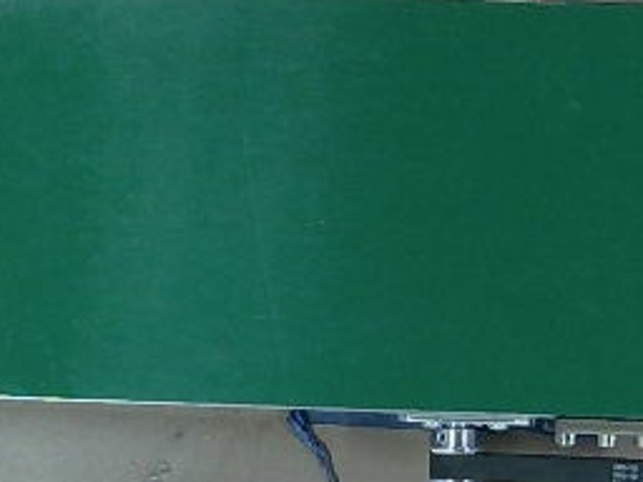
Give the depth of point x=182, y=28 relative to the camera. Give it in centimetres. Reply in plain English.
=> 43.6cm, roughly.
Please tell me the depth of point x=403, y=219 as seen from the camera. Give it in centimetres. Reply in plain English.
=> It's about 42.5cm away.
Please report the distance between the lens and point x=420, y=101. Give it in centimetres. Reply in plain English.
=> That's 43.0cm.
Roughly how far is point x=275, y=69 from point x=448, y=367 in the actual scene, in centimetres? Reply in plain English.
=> 12.5cm or so.
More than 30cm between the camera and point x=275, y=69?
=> Yep
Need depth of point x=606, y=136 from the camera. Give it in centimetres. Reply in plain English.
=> Roughly 42.7cm.
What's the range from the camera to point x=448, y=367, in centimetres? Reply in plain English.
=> About 41.7cm from the camera.
